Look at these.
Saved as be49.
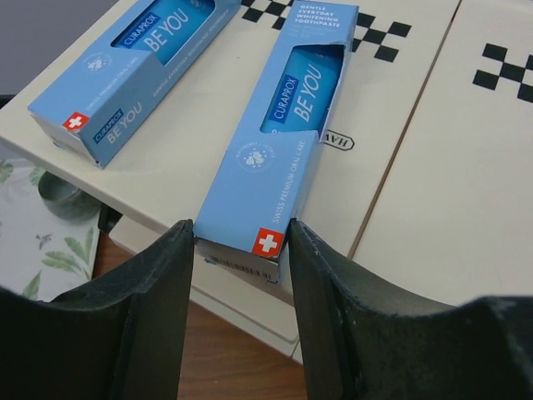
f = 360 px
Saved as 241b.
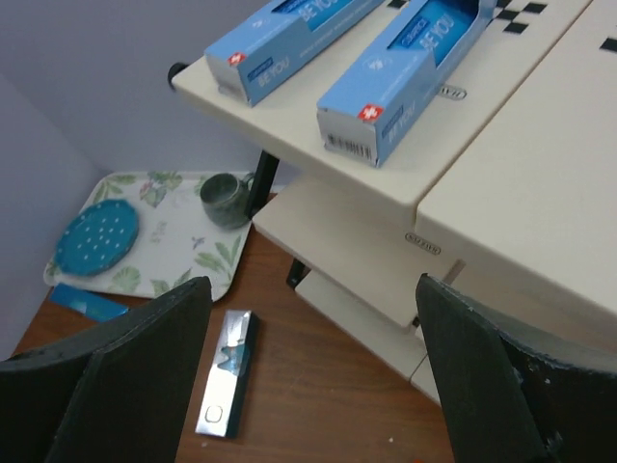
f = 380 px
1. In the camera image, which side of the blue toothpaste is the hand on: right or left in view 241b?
left
